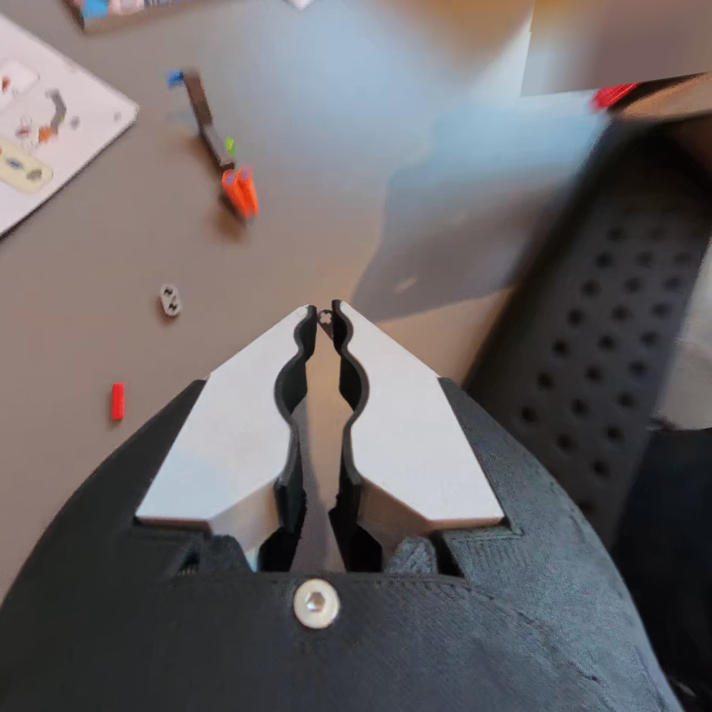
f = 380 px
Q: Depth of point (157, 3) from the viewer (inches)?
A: 8.0 inches
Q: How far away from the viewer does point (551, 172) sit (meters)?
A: 0.267 meters
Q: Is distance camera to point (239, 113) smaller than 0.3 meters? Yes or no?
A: Yes
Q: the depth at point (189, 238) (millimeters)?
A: 189 millimeters
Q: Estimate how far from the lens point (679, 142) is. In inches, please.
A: 10.8 inches
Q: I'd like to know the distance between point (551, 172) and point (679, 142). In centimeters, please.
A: 9.2 centimeters
